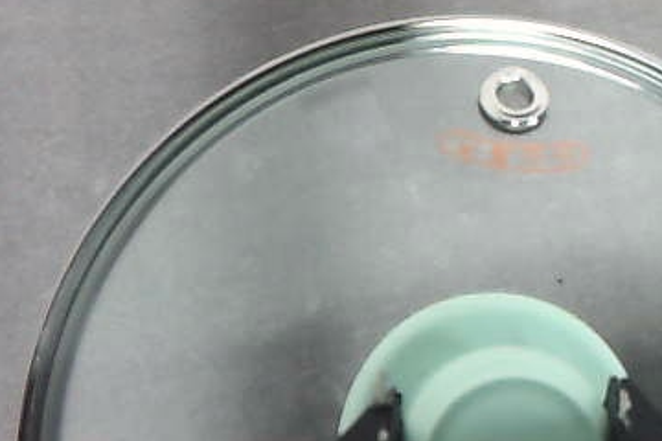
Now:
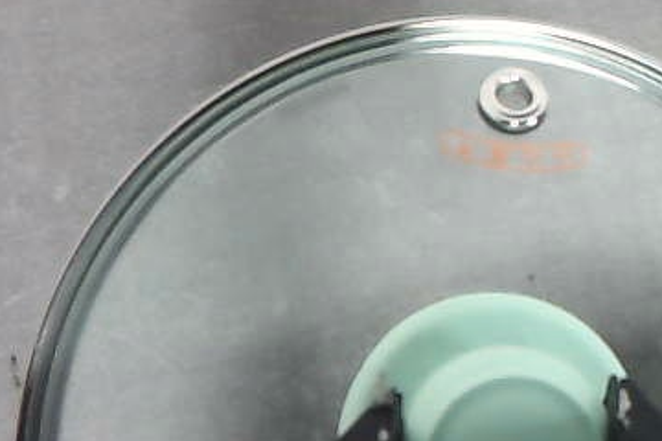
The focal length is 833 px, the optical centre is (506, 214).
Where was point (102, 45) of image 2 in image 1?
[141, 41]
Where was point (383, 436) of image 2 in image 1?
on the gripper
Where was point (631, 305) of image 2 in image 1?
[659, 312]
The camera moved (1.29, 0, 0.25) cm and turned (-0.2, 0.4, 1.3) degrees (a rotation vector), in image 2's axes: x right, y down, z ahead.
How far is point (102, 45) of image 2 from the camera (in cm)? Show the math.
In image 1: (141, 41)
Lens distortion: small
Corrected for the turn = (141, 41) rotated by (0.2, -0.4, -1.3) degrees = (130, 46)
Disparity in x = 130 - 102 = 28 px
Pixels from centre = 130 - 506 = -376 px
Depth = (focal length × move right - pixels from centre × move ahead) / disparity = (833 × 1.29 - (-376) × 0.25) / 28 = (1074.57 - (-94)) / 28 = 1168.57 / 28 = 41.7 cm
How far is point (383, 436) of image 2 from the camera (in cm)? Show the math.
In image 1: it moves with the camera, so can't triangulate
Depth ≈ 10.4 cm
